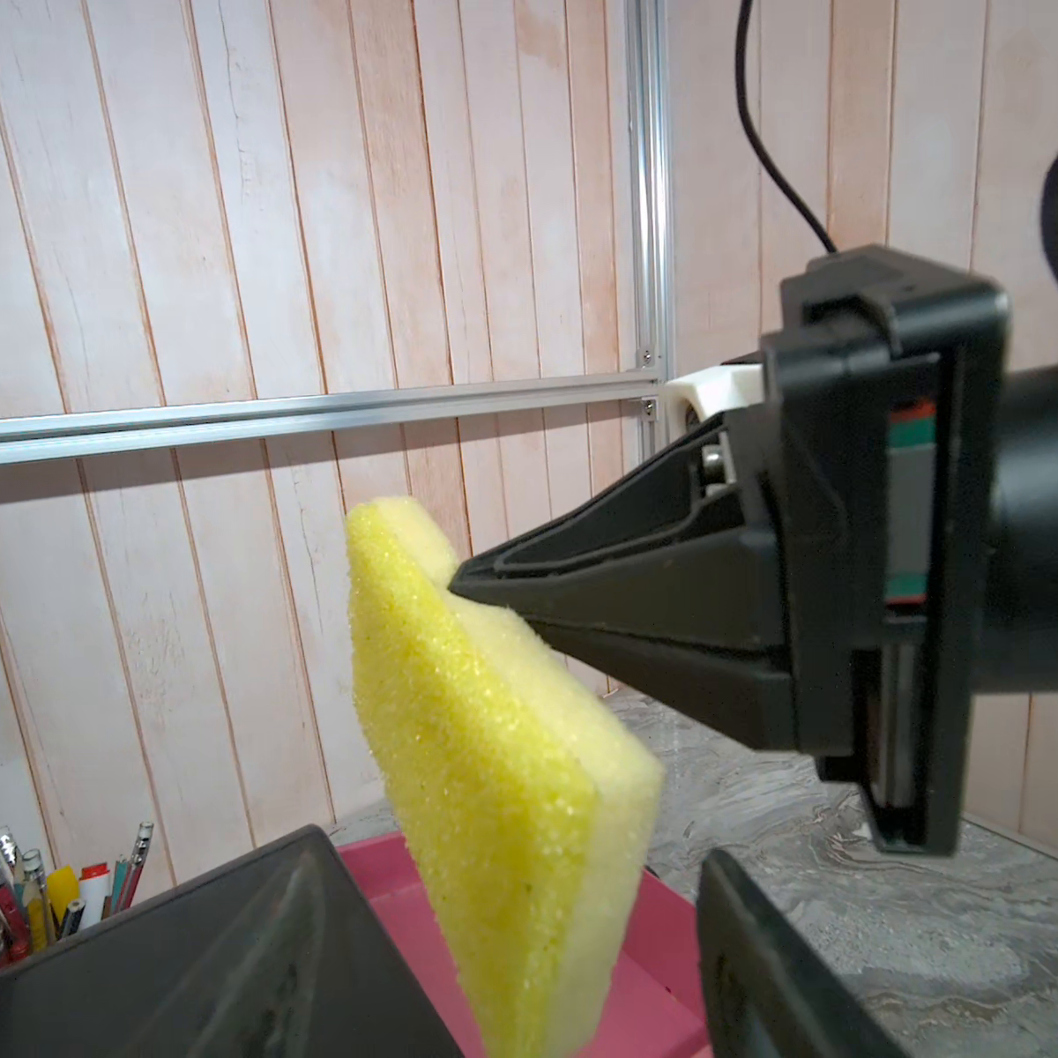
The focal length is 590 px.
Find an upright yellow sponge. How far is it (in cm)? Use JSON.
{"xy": [500, 778], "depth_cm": 10.2}
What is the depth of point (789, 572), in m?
0.086
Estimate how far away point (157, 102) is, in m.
0.468
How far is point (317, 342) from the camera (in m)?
0.551
